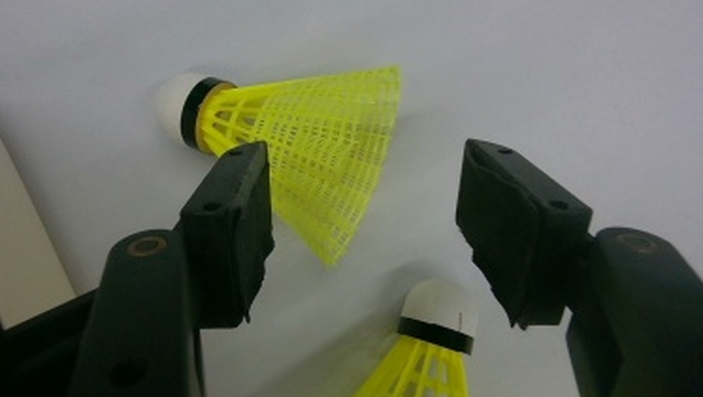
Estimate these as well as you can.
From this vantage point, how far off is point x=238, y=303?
~8.0 cm

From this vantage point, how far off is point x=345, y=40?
~16.2 cm

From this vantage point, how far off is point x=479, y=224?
~10.0 cm

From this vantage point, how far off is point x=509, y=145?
~16.8 cm

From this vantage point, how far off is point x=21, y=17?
~15.1 cm

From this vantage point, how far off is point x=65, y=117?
~15.3 cm

